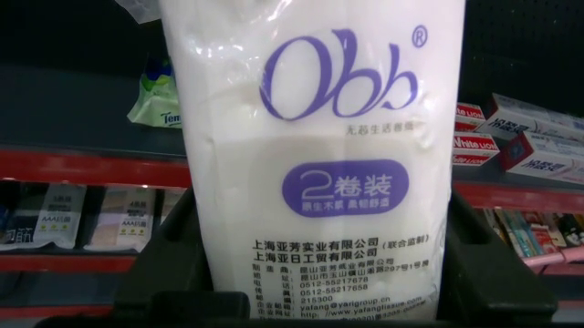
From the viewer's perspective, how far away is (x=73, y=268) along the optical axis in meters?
0.68

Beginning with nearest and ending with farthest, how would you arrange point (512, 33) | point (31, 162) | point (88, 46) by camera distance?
point (31, 162) < point (88, 46) < point (512, 33)

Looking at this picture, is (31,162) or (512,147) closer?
(31,162)

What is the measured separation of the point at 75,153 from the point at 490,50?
29.87 inches

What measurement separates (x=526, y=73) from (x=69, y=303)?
126.5 centimetres

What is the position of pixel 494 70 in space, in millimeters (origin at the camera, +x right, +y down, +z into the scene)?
(449, -205, 651)

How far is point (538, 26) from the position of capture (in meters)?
0.58

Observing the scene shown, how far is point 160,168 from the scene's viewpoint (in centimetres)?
36.8

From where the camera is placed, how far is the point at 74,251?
648 millimetres

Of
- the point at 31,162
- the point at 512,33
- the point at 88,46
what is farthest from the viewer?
the point at 512,33

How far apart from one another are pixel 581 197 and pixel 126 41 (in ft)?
2.59

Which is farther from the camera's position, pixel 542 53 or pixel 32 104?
pixel 542 53

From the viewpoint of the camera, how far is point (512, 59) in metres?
0.64

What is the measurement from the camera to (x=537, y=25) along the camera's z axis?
585 millimetres

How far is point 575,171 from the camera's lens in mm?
482

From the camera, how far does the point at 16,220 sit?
64.2 cm

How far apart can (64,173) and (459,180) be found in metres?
0.54

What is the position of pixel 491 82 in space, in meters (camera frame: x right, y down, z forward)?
(0.455, -0.183, 0.667)

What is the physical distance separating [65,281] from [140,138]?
701 mm

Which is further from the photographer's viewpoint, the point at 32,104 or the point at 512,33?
the point at 512,33

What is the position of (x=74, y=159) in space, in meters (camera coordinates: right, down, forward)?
(-0.255, -0.004, 0.349)

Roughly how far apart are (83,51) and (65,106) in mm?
108

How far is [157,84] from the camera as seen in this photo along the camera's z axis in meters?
0.38
